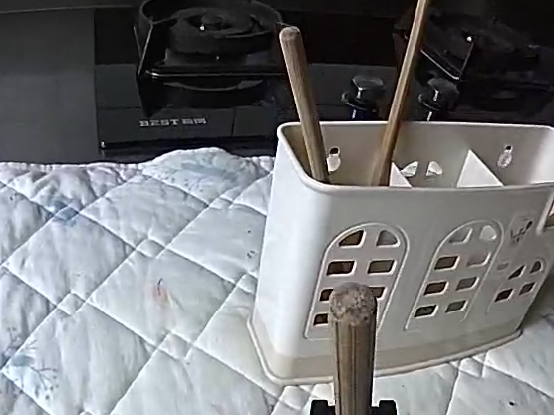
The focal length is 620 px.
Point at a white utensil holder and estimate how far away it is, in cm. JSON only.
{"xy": [410, 258], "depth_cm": 32.4}
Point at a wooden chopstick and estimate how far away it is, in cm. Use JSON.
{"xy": [350, 357], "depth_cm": 11.2}
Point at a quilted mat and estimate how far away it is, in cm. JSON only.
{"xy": [31, 337], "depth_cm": 34.3}
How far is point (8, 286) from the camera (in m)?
0.369
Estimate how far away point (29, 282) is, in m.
0.378
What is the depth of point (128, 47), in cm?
74.7
